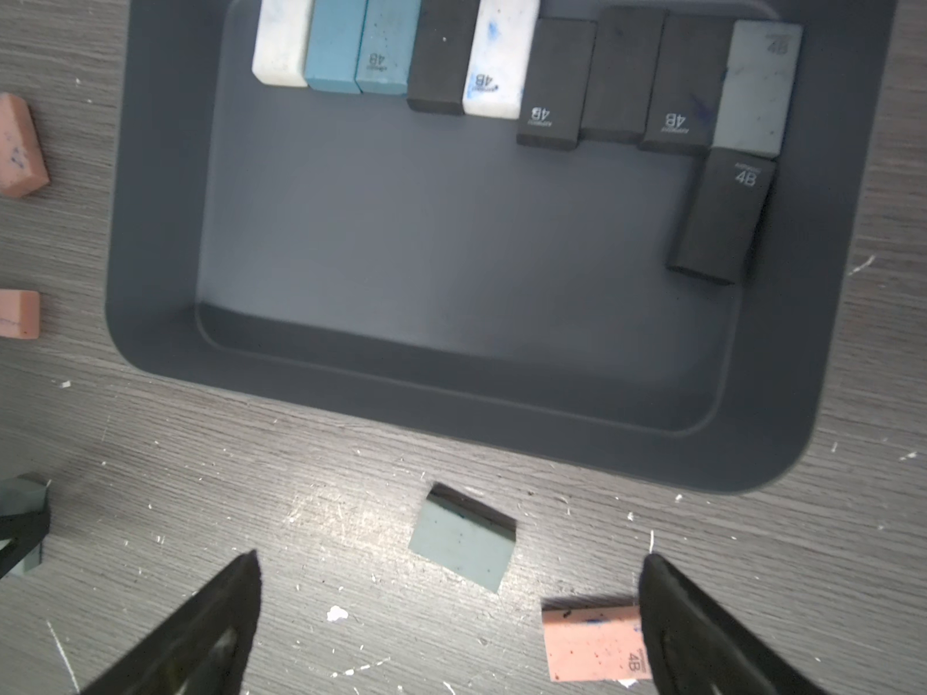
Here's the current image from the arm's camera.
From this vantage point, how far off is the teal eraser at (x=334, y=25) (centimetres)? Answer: 17.1 centimetres
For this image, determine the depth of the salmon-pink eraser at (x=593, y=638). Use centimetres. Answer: 16.7 centimetres
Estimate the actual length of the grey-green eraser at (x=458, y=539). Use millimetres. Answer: 44 millimetres
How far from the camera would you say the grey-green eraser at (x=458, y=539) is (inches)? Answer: 6.9 inches
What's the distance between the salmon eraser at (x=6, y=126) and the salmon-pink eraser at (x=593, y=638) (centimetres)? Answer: 38.0 centimetres
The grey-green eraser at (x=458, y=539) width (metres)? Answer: 0.026 metres
